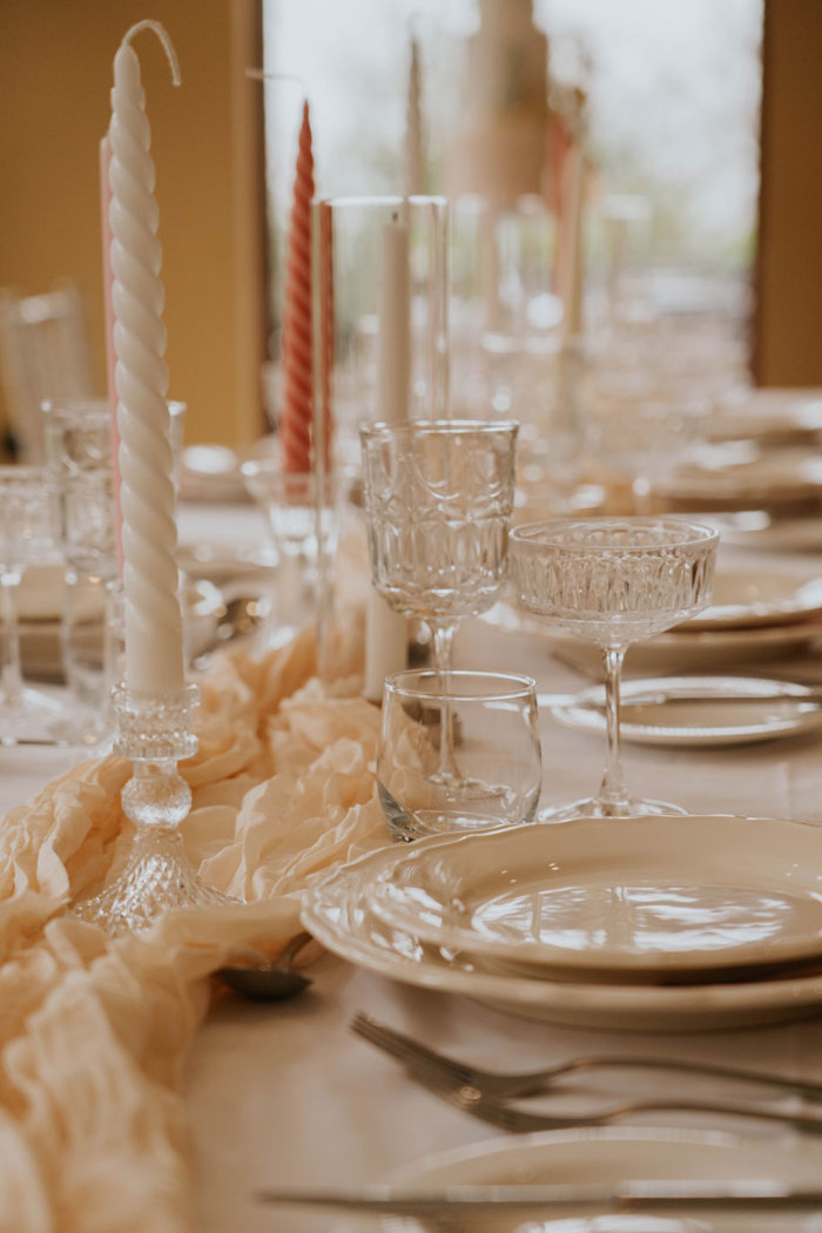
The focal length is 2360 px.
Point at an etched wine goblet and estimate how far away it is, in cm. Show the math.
Pixel: (442, 534)
Edges: (433, 423), (449, 789)
Apparent span = sqrt((449 - 433)**2 + (789 - 423)**2) = 366 px
Real span ~ 17.6 cm
Depth = focal length * real span / apparent span = 2360 * 17.6 / 366 = 113.5 cm
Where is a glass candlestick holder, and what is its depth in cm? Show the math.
Pixel: (153, 814)
Edges: (146, 928), (160, 693)
Apparent span = sqrt((160 - 146)**2 + (928 - 693)**2) = 235 px
Real span ~ 9.7 cm
Depth = focal length * real span / apparent span = 2360 * 9.7 / 235 = 97.4 cm
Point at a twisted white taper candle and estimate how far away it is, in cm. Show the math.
Pixel: (143, 386)
Edges: (133, 26), (153, 687)
Apparent span = sqrt((153 - 133)**2 + (687 - 26)**2) = 661 px
Real span ~ 26.0 cm
Depth = focal length * real span / apparent span = 2360 * 26.0 / 661 = 92.8 cm
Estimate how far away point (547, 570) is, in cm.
107.7
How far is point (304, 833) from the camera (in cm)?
103.2
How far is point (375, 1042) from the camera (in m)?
0.86
